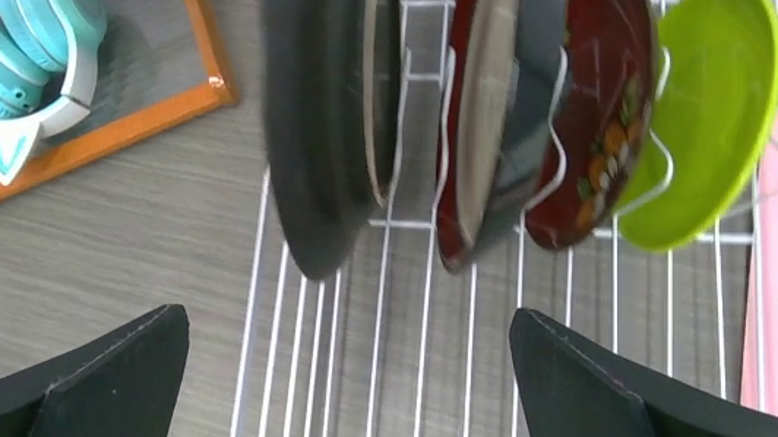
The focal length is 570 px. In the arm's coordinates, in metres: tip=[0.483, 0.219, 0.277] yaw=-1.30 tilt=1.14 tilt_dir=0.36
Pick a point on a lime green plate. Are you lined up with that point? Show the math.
Lime green plate: at (723, 31)
Where the gripper would land if lowered vertically: (421, 370)
Offset right in the image: about 0.176 m
Offset up in the image: about 0.173 m
Image right, in the arm's axes = (cos(yaw), sin(yaw)) = (cos(-1.30), sin(-1.30)) = (0.267, -0.964)
Image up, in the arm's axes = (-sin(yaw), cos(yaw)) = (0.964, 0.267)
Move = offset right * image right + offset up * image up = 0.176 * (0.267, -0.964) + 0.173 * (0.964, 0.267) = (0.214, -0.123) m
New position = tip + move = (0.483, 0.219) + (0.214, -0.123) = (0.697, 0.096) m
Distance to move = sqrt(0.214^2 + (-0.123)^2) = 0.247 m
Lined up (within 0.02 m)? 0.247 >= 0.02, so no
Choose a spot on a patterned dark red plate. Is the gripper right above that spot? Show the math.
Patterned dark red plate: at (603, 122)
Where the gripper would land if lowered vertically: (421, 370)
Offset right in the image: about 0.111 m
Offset up in the image: about 0.128 m
Image right, in the arm's axes = (cos(yaw), sin(yaw)) = (cos(-1.30), sin(-1.30)) = (0.267, -0.964)
Image up, in the arm's axes = (-sin(yaw), cos(yaw)) = (0.964, 0.267)
Move = offset right * image right + offset up * image up = 0.111 * (0.267, -0.964) + 0.128 * (0.964, 0.267) = (0.153, -0.073) m
New position = tip + move = (0.483, 0.219) + (0.153, -0.073) = (0.636, 0.146) m
Distance to move = sqrt(0.153^2 + (-0.073)^2) = 0.170 m
Lined up (within 0.02 m)? 0.170 >= 0.02, so no
